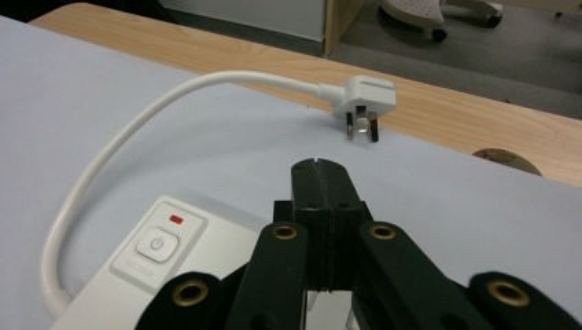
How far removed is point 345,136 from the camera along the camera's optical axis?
0.209 m

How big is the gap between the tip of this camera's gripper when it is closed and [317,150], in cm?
9.2

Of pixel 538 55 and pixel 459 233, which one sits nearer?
pixel 459 233

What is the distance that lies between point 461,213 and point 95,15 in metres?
0.471

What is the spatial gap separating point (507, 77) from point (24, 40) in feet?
5.143

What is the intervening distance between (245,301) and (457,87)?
1428 millimetres

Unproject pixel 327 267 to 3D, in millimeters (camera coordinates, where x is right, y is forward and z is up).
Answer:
(10, 80, -27)

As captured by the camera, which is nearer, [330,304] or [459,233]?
[330,304]

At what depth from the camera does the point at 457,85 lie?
1.246 meters

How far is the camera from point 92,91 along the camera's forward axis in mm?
251

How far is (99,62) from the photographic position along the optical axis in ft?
0.915

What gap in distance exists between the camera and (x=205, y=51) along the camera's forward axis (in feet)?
1.068

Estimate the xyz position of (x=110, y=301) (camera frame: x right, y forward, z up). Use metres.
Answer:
(-0.073, 0.120, -0.056)

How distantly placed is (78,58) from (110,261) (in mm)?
244

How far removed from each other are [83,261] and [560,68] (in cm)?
180.6

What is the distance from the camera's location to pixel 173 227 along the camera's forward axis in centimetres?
13.9

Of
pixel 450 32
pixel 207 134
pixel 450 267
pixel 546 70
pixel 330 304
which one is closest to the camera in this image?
pixel 330 304

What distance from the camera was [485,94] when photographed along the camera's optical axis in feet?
3.970

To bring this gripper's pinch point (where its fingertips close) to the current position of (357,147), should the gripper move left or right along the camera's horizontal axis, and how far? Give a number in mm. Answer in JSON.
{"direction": "right", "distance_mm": 37}

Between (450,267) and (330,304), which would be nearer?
(330,304)

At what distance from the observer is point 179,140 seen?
211mm

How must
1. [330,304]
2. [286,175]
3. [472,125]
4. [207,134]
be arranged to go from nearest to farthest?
[330,304] < [286,175] < [207,134] < [472,125]

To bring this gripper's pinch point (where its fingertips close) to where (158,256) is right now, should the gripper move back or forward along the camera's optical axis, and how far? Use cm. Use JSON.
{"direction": "forward", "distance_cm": 1.8}

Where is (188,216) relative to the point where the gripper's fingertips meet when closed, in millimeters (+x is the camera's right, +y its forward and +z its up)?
(-57, 30, -18)

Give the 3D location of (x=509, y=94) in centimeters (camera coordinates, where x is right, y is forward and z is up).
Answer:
(89.5, 120.7, 28.7)

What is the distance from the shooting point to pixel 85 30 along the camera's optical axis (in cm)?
36.2

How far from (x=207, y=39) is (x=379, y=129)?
0.238 m
